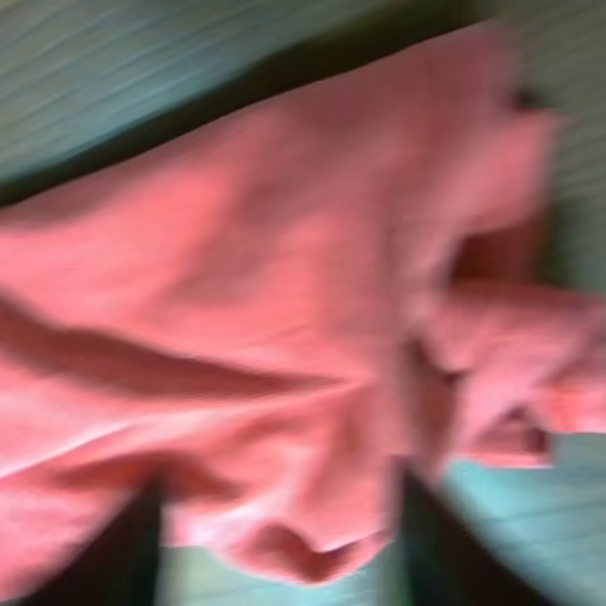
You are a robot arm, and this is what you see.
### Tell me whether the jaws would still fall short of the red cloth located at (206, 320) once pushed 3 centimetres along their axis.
Yes

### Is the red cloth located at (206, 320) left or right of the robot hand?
Left

